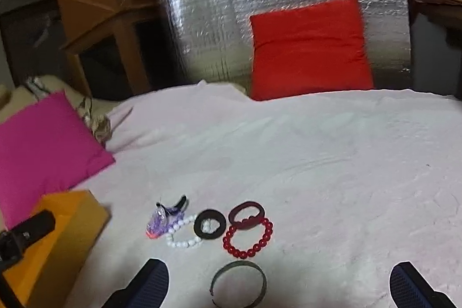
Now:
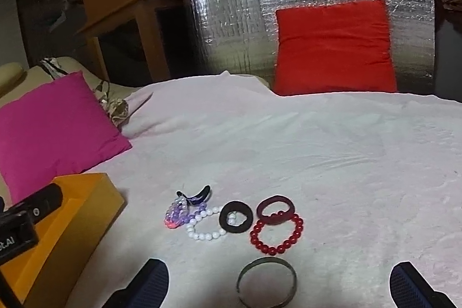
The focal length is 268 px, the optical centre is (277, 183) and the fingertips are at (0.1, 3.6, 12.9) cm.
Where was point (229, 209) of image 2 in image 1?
[203, 217]
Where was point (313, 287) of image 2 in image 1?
[282, 288]
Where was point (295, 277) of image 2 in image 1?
[264, 278]
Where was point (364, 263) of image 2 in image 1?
[331, 262]
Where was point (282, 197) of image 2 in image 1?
[253, 202]
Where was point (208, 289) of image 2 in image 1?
[186, 294]
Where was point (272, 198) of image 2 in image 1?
[243, 204]
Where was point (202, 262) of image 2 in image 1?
[181, 268]
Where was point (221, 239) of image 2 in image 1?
[197, 246]
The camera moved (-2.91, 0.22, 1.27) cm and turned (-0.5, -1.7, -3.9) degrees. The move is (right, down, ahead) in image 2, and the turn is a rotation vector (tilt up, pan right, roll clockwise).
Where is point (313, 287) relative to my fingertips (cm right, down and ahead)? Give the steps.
Match in image 1: (282, 288)
Lens distortion: too large to triangulate
Depth by eye ~ 24.3 cm
Right of the camera ~ 3.5 cm
Down from the camera ~ 10.1 cm
From the fingertips = (right, down, depth) - fingertips = (3.5, 10.1, 24.3) - (0.1, 3.6, 12.9) = (3.4, 6.5, 11.4) cm
Between the fingers? no
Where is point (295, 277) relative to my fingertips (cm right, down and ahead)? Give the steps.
Match in image 1: (264, 278)
Lens distortion: small
With the camera's turn undone = (264, 278) rotated by (0.5, 1.7, 3.9) degrees = (266, 274)
Disparity in x = 266 - 295 = -29 px
Pixels from centre = 266 - 277 = -11 px
Depth = (focal length * move right - pixels from centre * move ahead) / disparity = (268 * (-2.91) - (-11) * 1.27) / (-29) = (-779.88 - (-13.97)) / (-29) = -765.91 / (-29) = 26.4 cm
Right of the camera ~ 1.9 cm
Down from the camera ~ 9.7 cm
From the fingertips = (right, down, depth) - fingertips = (1.9, 9.7, 26.4) - (0.1, 3.6, 12.9) = (1.8, 6.1, 13.5) cm
Between the fingers? no
